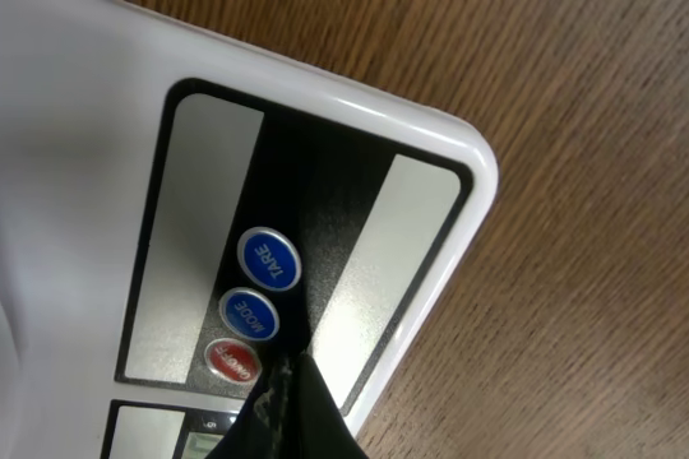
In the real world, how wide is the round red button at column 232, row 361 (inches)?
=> Best guess: 0.5 in.
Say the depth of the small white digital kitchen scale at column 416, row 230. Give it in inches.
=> About 3.1 in.
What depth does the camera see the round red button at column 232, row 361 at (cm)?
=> Around 9.2 cm.
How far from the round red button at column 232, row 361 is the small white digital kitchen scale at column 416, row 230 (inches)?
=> Roughly 1.9 in.
